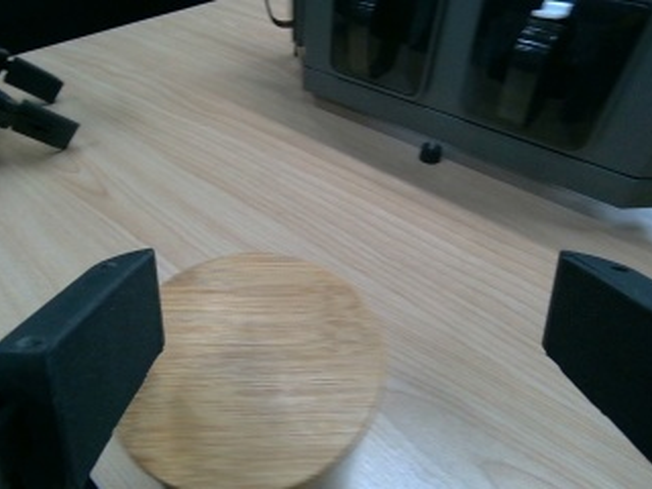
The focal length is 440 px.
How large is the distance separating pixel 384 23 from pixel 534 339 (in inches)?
8.53

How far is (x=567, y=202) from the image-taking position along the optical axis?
303 mm

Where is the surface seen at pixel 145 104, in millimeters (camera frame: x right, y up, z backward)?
(-161, 125, -389)

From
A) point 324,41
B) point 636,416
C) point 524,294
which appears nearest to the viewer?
point 636,416

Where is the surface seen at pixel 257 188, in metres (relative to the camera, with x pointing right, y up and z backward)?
(-0.047, 0.039, -0.304)

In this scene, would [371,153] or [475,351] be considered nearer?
[475,351]

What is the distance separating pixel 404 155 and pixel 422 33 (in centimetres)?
8.7

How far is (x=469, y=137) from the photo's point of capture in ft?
1.00

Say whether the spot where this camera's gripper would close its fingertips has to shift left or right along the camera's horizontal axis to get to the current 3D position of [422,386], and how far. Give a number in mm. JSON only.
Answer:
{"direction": "right", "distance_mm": 38}

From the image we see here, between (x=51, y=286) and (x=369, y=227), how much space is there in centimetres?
18.4

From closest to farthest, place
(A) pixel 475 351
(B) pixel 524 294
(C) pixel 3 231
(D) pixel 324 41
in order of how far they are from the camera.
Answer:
(A) pixel 475 351 → (B) pixel 524 294 → (C) pixel 3 231 → (D) pixel 324 41

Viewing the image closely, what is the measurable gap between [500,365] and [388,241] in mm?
95

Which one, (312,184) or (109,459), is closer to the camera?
(109,459)

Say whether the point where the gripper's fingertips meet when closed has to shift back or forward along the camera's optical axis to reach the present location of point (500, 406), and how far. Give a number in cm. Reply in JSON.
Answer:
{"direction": "forward", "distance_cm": 8.2}

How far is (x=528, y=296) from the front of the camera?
241mm

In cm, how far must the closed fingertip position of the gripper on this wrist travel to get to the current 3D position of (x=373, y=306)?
12.4

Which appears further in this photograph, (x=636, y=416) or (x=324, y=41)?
(x=324, y=41)

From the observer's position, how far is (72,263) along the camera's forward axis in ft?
0.81

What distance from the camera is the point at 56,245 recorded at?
257 mm

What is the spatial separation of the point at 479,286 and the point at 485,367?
5.2 cm

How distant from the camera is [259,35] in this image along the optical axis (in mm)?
525

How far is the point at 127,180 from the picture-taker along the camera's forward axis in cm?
30.8

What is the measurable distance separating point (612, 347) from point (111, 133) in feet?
1.22

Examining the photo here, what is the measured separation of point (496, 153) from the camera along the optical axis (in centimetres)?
29.8

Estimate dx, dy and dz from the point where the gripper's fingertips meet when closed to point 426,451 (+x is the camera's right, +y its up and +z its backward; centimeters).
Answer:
(3.5, -7.7, -6.7)

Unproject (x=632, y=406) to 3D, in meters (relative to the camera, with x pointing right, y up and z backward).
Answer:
(0.052, -0.028, -0.077)

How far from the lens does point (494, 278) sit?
0.820 feet
